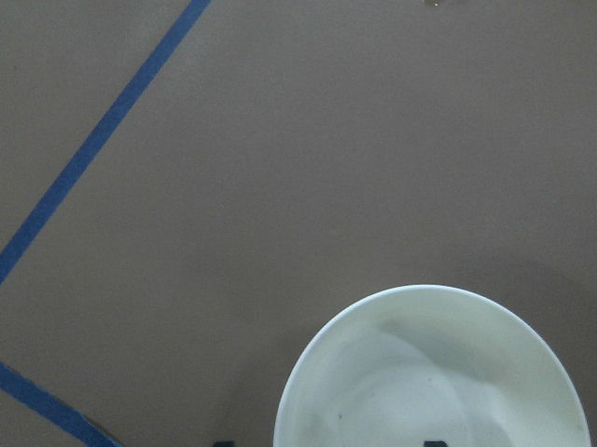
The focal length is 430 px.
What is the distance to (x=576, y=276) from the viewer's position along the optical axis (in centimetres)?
22.4

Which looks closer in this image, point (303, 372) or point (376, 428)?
point (303, 372)

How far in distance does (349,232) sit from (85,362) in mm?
143

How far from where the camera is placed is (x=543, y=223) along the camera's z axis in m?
0.231

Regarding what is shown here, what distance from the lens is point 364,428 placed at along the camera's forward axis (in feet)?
0.658

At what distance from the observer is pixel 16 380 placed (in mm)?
201

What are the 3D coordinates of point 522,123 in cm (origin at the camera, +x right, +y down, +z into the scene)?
(12.7, -5.8, 24.5)

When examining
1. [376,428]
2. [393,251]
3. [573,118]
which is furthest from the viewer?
[573,118]

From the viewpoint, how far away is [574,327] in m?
0.218

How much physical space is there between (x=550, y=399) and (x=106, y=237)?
0.215m

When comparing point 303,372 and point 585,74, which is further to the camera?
point 585,74

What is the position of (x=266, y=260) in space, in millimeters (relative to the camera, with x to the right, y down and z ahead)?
(-17, 17, 220)

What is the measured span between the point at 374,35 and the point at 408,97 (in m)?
0.044

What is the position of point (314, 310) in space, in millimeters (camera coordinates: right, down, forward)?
(8, 42, 215)

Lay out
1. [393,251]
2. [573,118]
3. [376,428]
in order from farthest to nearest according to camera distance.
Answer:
[573,118], [393,251], [376,428]

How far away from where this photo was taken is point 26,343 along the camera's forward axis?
205mm

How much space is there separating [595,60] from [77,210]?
1.005 ft

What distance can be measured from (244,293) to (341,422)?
0.246ft

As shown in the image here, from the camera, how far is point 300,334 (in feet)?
0.697

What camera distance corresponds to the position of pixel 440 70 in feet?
0.824

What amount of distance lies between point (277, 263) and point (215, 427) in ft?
0.269

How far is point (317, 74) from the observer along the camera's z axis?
247 mm

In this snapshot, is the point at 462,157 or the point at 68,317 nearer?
the point at 68,317
